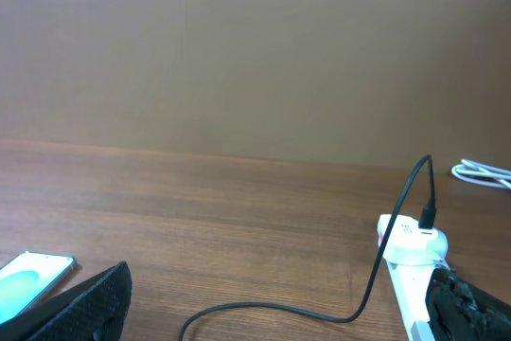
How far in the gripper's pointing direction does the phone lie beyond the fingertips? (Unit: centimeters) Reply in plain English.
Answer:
In the gripper's forward direction, the gap from the tips to the phone measures 15 cm.
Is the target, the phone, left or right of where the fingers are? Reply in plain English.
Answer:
Horizontally, the phone is offset from the gripper to the left.
